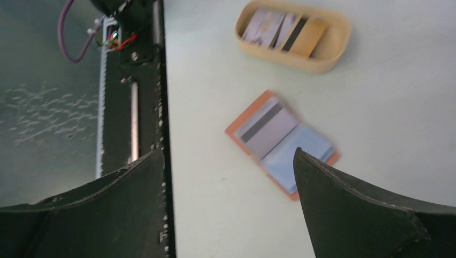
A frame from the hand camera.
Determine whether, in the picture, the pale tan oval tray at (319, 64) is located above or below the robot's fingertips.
above

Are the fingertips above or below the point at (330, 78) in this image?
below

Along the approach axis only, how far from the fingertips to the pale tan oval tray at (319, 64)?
23 cm

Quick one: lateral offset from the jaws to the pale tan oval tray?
14 cm to the right

